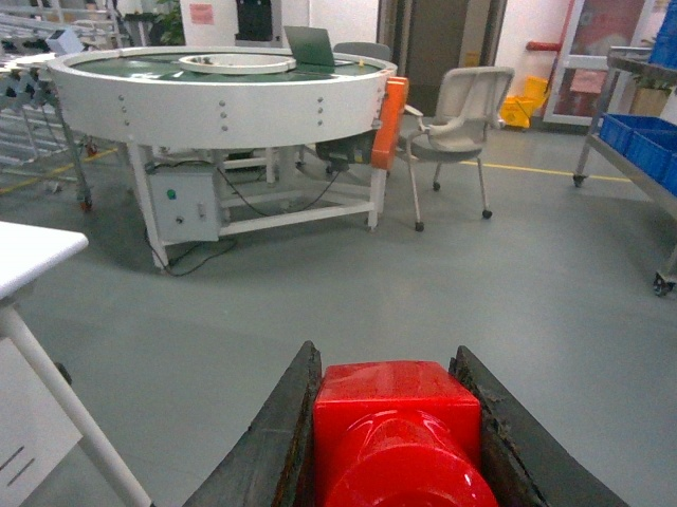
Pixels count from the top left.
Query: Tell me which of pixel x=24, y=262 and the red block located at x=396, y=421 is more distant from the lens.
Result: pixel x=24, y=262
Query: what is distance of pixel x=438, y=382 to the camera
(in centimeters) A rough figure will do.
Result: 9 centimeters
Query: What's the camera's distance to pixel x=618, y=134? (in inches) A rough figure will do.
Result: 103 inches
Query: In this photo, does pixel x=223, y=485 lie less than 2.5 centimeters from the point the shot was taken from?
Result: nope
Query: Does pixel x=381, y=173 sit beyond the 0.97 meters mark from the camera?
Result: yep
